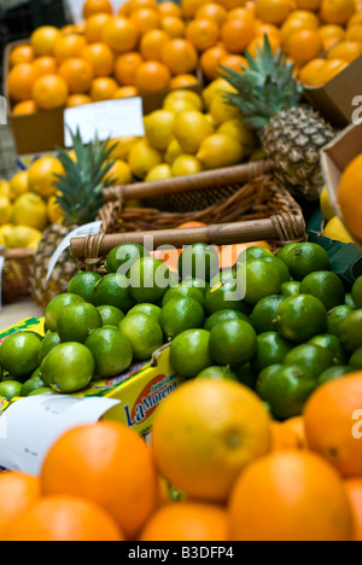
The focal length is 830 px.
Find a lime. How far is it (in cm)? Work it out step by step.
Location: (68, 367)
Edge pixels: (44, 382), (91, 354)
Size in pixels = √((91 - 44)² + (382 - 354)²) = 55 px
Real size ≈ 5.4 cm
Distance = focal length × real size / size in pixels = 830 × 5.4 / 55 = 81.5 cm
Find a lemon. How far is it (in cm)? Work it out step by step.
Location: (220, 151)
Edge pixels: (197, 155), (241, 149)
Size in pixels = √((241 - 197)² + (155 - 149)²) = 44 px
Real size ≈ 7.0 cm
Distance = focal length × real size / size in pixels = 830 × 7.0 / 44 = 132.0 cm
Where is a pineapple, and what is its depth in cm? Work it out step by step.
Location: (74, 213)
Edge pixels: (40, 304), (97, 139)
Size in pixels = √((97 - 40)² + (304 - 139)²) = 175 px
Real size ≈ 26.8 cm
Distance = focal length × real size / size in pixels = 830 × 26.8 / 175 = 127.1 cm
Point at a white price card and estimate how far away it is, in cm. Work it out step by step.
Location: (105, 120)
Edge pixels: (64, 126), (142, 115)
Size in pixels = √((142 - 64)² + (126 - 115)²) = 79 px
Real size ≈ 14.0 cm
Distance = focal length × real size / size in pixels = 830 × 14.0 / 79 = 147.1 cm
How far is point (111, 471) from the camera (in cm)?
66.8
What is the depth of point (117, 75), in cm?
157.1
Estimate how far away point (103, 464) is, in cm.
66.9
